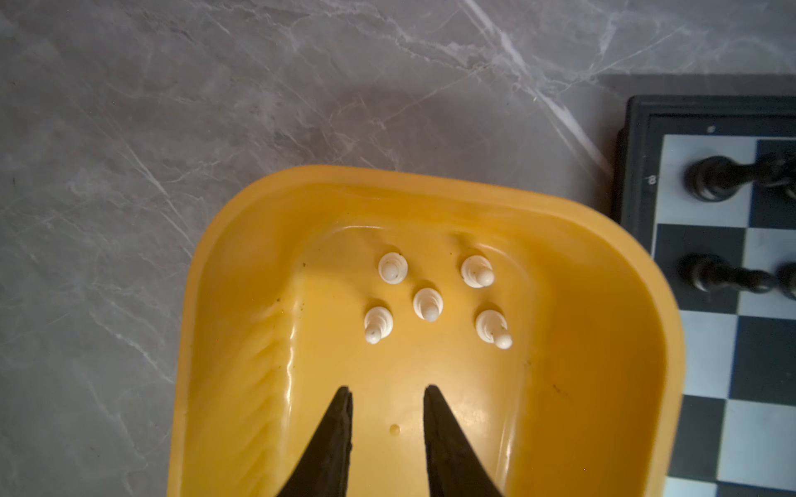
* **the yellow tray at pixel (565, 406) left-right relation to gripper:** Right.
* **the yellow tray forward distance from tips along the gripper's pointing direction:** 18 millimeters.
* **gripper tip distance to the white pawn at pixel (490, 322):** 71 millimeters.
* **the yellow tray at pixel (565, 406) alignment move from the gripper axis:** Right by 80 millimeters / down by 29 millimeters.
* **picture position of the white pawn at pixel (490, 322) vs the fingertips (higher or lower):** Higher.
